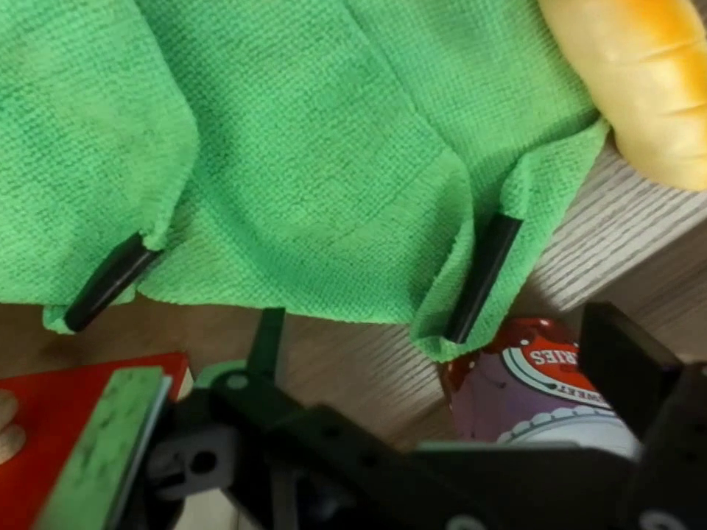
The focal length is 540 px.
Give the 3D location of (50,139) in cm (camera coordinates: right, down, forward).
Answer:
(-9.1, -3.8, 16.2)

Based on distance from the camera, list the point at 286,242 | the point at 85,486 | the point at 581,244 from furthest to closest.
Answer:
the point at 581,244 → the point at 286,242 → the point at 85,486

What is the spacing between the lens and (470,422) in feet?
0.697

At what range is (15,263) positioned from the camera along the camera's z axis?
0.176 m

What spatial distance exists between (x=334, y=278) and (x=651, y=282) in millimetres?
130

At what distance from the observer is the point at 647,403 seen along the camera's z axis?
0.426 ft

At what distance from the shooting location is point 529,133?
0.185 meters

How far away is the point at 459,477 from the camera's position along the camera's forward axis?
0.087m

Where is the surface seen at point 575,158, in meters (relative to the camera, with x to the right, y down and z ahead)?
(0.076, -0.037, 0.186)

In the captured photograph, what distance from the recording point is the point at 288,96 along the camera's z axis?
0.172 meters

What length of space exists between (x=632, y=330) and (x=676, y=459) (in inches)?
2.41

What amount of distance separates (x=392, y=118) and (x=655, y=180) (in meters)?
0.091

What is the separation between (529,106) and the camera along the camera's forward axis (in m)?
0.178

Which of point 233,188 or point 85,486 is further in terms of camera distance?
point 233,188

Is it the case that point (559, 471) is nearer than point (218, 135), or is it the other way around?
point (559, 471)

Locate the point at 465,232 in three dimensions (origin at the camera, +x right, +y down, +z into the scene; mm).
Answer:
(39, -12, 190)

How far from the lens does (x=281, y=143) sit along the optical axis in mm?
177

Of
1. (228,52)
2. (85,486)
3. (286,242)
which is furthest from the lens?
(286,242)

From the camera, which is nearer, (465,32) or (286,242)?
(465,32)

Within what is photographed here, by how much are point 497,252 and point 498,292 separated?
0.021 m

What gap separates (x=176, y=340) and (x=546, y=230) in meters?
0.154

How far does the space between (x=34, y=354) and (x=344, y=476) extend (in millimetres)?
196

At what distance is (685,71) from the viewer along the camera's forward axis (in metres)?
0.158
